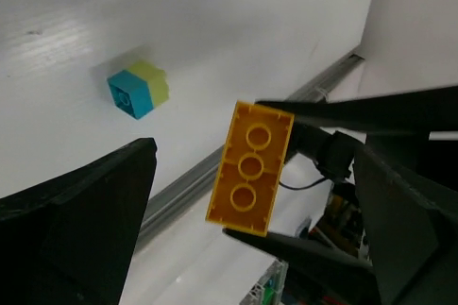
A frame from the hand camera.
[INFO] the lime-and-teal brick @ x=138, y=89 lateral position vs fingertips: 10 centimetres to the left
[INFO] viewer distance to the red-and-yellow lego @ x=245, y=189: 19 centimetres
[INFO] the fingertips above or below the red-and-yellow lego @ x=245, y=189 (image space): above
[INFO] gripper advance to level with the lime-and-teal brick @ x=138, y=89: 13 centimetres
